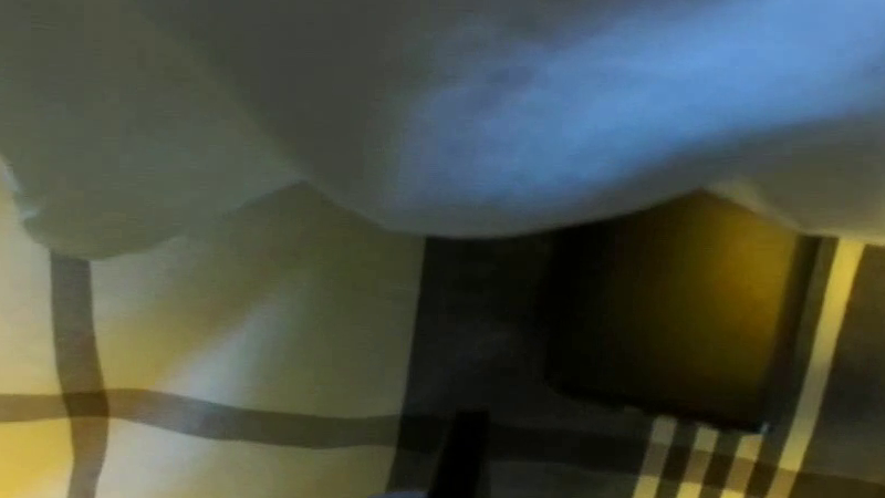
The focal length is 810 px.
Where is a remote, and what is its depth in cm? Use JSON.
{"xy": [683, 314], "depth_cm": 16.3}
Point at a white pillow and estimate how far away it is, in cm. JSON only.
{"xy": [500, 105], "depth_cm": 9.7}
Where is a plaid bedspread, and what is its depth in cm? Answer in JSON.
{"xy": [224, 491], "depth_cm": 20.1}
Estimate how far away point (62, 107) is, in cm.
11.1
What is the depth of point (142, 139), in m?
0.116
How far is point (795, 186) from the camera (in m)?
0.106
